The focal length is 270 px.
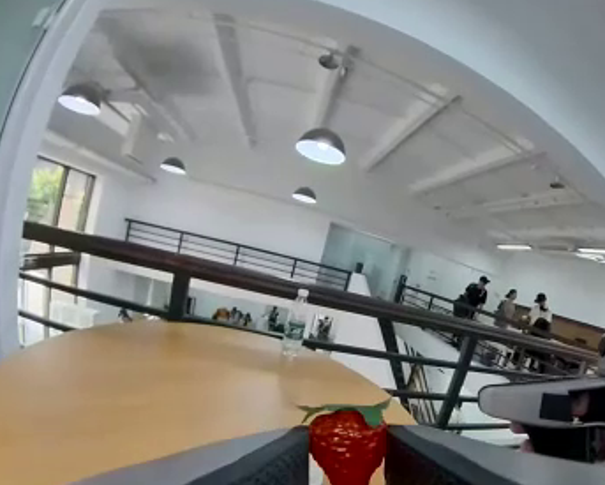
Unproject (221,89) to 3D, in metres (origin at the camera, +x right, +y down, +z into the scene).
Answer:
(-1.372, -2.563, 4.286)

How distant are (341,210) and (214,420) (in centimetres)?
631.4

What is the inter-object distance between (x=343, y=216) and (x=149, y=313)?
19.323 feet

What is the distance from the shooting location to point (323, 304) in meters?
1.012

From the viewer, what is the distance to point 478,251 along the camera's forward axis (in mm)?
6563

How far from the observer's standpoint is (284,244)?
6501 millimetres

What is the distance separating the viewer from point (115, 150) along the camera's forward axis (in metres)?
4.692

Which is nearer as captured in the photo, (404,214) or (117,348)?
(117,348)

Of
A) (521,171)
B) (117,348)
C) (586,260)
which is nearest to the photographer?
(117,348)

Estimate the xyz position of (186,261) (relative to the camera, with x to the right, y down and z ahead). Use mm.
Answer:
(-438, 63, 986)

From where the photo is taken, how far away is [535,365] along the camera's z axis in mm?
2704

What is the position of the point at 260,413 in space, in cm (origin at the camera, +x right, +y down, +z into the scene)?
(-9.9, 35.2, 48.6)

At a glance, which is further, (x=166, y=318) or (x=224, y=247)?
(x=224, y=247)

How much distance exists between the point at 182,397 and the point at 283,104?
497.0 cm

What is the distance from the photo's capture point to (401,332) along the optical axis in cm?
580.3

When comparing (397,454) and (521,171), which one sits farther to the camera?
(521,171)

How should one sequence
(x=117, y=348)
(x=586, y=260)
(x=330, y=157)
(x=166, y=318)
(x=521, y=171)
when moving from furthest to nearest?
(x=586, y=260), (x=521, y=171), (x=330, y=157), (x=166, y=318), (x=117, y=348)

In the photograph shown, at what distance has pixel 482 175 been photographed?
4425 millimetres

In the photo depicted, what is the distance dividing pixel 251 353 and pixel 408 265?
6769 millimetres

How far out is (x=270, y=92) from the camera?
433.3 cm

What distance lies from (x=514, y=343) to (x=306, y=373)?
1.167 metres

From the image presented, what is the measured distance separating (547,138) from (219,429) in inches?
78.67

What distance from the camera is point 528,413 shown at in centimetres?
12.5
